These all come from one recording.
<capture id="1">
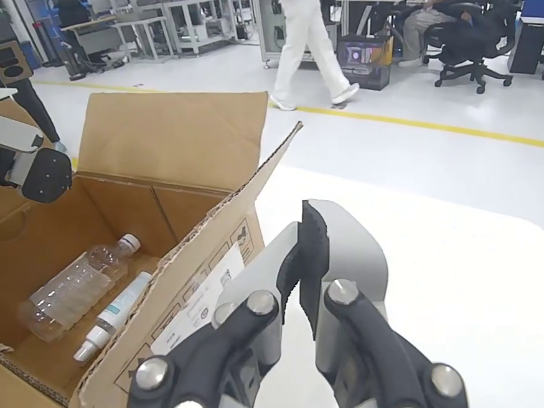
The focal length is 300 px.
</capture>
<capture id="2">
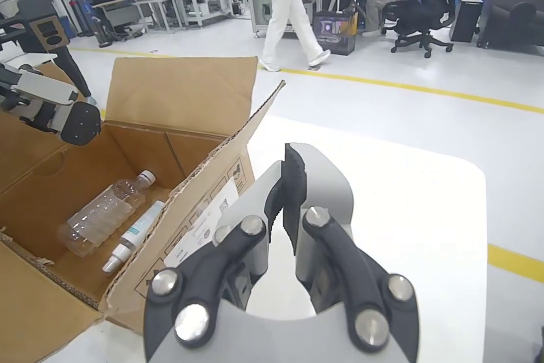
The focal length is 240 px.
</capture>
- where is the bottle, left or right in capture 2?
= left
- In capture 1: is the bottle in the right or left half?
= left
